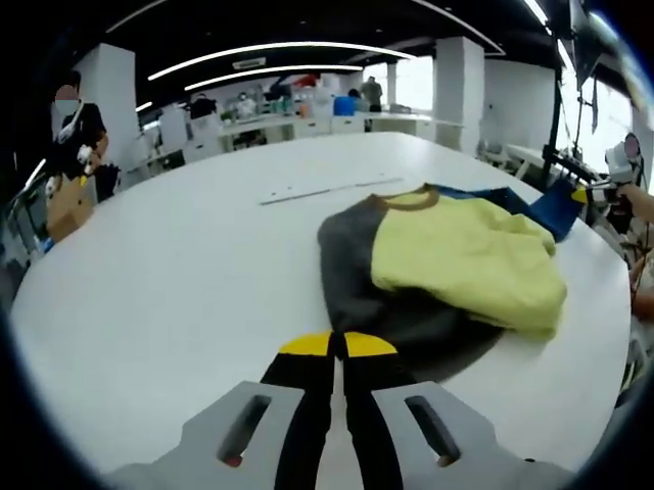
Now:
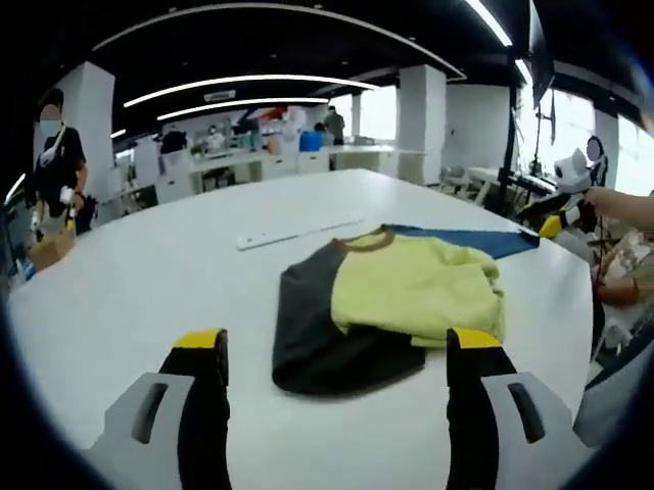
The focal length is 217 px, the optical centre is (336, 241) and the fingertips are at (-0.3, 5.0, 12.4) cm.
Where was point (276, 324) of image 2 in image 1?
[317, 282]
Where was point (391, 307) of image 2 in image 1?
[442, 274]
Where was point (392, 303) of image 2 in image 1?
[441, 268]
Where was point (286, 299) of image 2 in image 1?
[323, 256]
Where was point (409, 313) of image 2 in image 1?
[462, 281]
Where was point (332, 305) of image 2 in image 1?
[373, 264]
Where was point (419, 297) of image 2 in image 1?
[473, 264]
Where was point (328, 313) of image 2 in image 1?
[368, 272]
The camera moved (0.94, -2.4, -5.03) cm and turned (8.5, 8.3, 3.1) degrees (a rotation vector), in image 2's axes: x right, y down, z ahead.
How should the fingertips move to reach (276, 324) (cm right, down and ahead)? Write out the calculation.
In image 1: (317, 282)
Lens distortion: too large to triangulate
Depth: about 24.3 cm
Right of the camera: about -7.3 cm
Down from the camera: about 10.0 cm
From the fingertips = (right, down, depth) - fingertips = (-7.3, 10.0, 24.3) - (-0.3, 5.0, 12.4) = (-7.0, 5.0, 11.9) cm
Between the fingers? no
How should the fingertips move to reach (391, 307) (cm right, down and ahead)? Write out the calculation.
In image 1: (442, 274)
Lens distortion: too large to triangulate
Depth: about 25.4 cm
Right of the camera: about 6.9 cm
Down from the camera: about 8.2 cm
From the fingertips = (right, down, depth) - fingertips = (6.9, 8.2, 25.4) - (-0.3, 5.0, 12.4) = (7.2, 3.2, 13.0) cm
Between the fingers? no
